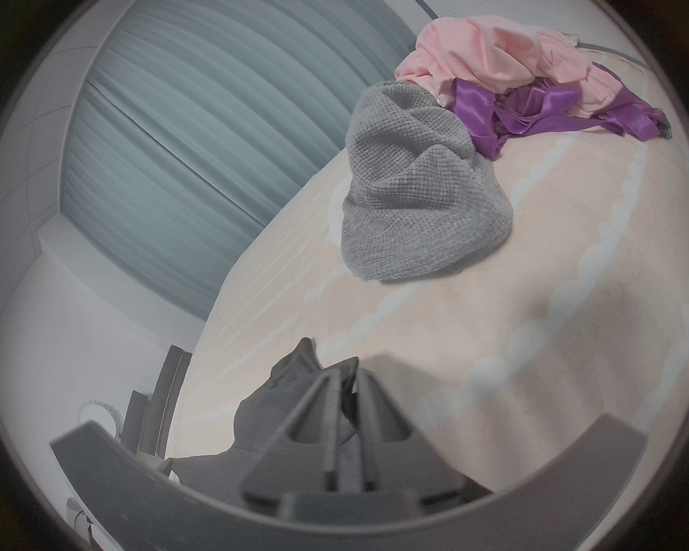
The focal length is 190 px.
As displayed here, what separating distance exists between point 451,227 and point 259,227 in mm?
1513

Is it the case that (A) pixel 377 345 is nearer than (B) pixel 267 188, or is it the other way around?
(A) pixel 377 345

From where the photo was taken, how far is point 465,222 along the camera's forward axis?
0.089 m

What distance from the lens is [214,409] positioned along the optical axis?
251 millimetres

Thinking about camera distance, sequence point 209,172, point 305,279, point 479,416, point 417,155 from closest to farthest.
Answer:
point 479,416, point 417,155, point 305,279, point 209,172

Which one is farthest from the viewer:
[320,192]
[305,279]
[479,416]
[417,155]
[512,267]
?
[320,192]

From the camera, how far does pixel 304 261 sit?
30.0 centimetres

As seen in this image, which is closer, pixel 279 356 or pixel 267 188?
pixel 279 356

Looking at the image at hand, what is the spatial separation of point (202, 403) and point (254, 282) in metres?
0.330

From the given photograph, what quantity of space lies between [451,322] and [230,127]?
4.896ft

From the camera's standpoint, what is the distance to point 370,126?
0.347 ft

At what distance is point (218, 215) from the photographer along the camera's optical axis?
4.143 feet

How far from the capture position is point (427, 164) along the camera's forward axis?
0.332 feet

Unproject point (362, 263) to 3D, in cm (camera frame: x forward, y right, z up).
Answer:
(13.7, 1.4, 0.9)

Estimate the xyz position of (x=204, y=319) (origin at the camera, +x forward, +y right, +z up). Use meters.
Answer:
(2.101, -1.876, -0.584)

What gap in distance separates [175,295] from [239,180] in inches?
67.80

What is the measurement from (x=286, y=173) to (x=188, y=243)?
44.65 inches

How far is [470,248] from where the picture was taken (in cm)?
8.7

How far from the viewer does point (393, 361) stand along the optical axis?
0.110 m

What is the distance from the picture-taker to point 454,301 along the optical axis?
0.340ft

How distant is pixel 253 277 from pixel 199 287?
5.937 feet

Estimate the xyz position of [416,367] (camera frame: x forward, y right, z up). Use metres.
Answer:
(0.098, 0.042, -0.053)

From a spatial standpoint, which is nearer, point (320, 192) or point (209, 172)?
point (320, 192)
